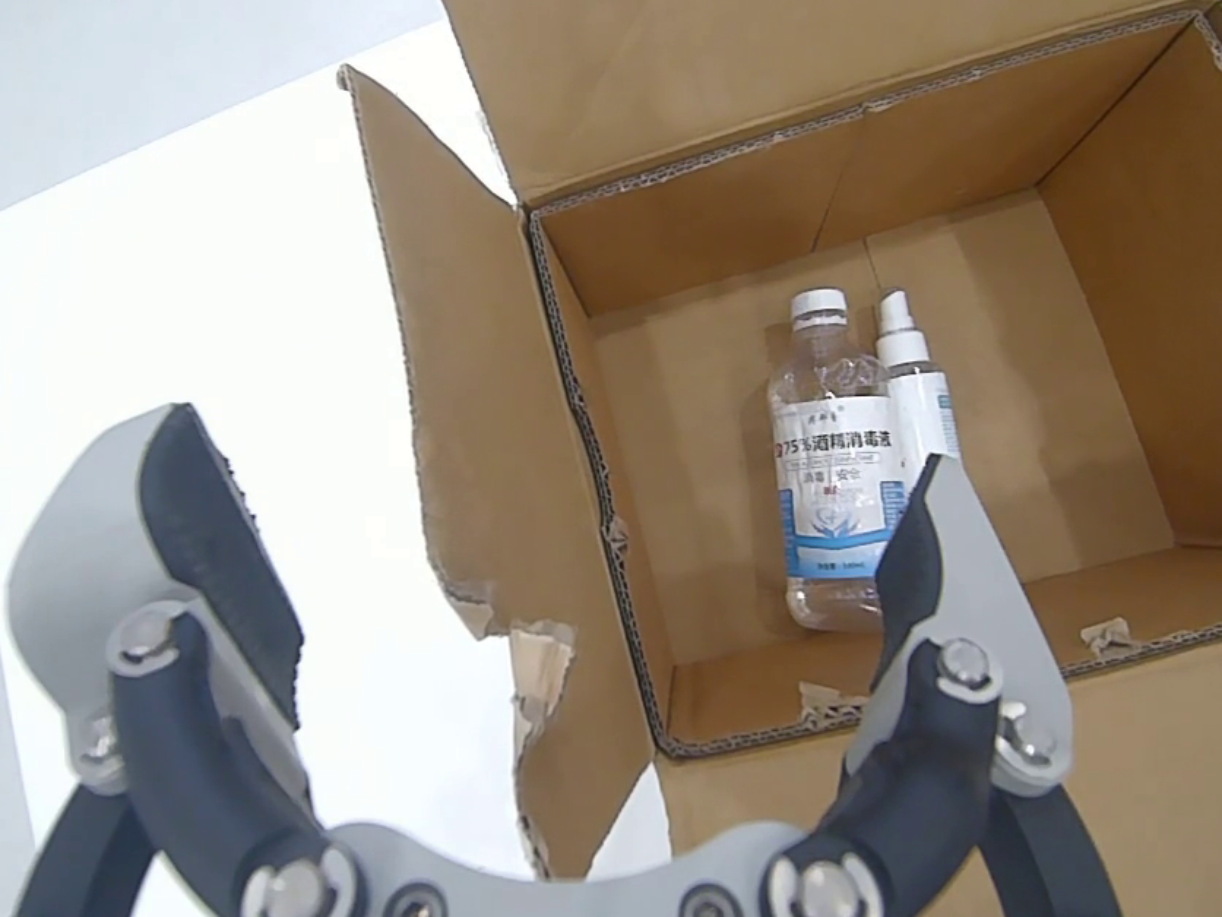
Please, the length of the bottle at pixel (839,476)? Reply in plain English. 7.2 in end to end.
Which one's nearer, the cardboard box or the bottle at pixel (839,476)? Reply in plain English. The cardboard box is closer.
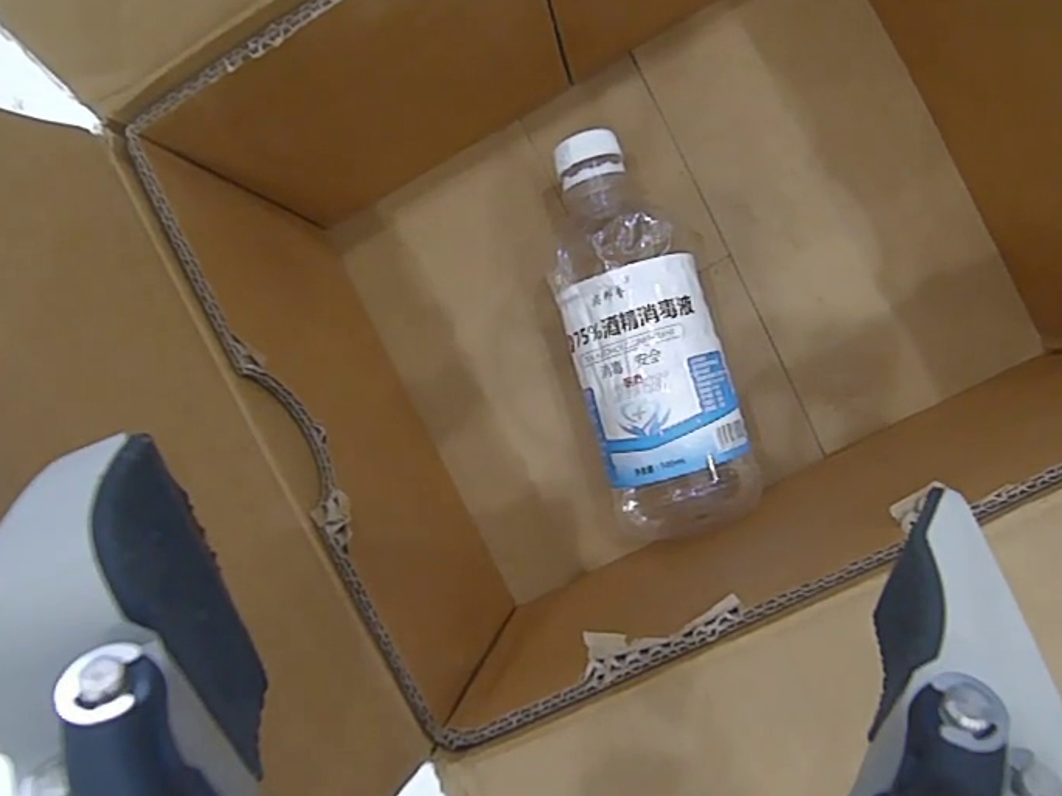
Please, the length of the blue-white label? Reply in plain English. 3.5 in end to end.
